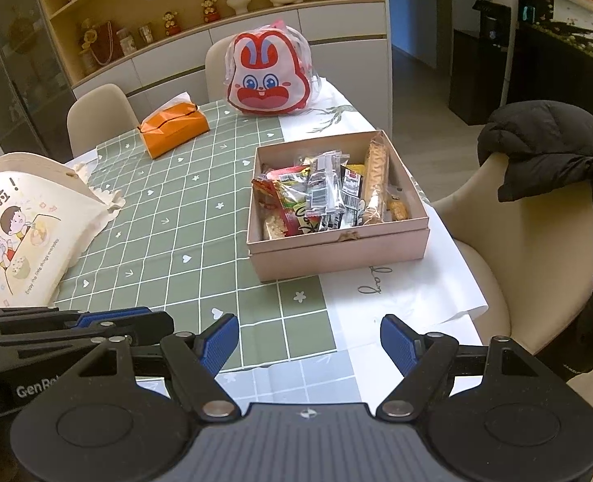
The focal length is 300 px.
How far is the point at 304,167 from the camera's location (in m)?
0.392

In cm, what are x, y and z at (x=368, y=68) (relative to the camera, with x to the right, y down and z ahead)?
(36.1, -89.1, 135.7)

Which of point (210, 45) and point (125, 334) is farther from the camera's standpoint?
point (210, 45)

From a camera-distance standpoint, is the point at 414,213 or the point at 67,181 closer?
the point at 414,213

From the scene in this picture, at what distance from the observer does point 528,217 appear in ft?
1.630

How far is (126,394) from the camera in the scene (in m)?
0.054

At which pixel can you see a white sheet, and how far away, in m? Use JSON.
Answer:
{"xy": [402, 294], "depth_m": 0.323}

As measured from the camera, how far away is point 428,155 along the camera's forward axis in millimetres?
1763

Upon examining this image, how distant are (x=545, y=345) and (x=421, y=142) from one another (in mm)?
1709

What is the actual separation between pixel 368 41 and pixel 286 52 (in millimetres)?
978

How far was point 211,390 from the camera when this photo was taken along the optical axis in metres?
0.062

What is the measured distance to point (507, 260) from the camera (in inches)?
23.42

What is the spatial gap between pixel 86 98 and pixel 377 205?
158.1 centimetres

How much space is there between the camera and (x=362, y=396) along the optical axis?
0.258m

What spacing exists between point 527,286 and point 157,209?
2.530 feet

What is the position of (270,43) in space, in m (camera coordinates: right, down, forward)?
(-0.060, -0.421, 0.547)

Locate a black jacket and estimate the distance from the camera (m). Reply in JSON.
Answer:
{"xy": [557, 151], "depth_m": 0.384}

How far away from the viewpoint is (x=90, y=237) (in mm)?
489

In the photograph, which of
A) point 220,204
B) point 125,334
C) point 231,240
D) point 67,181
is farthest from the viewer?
point 67,181
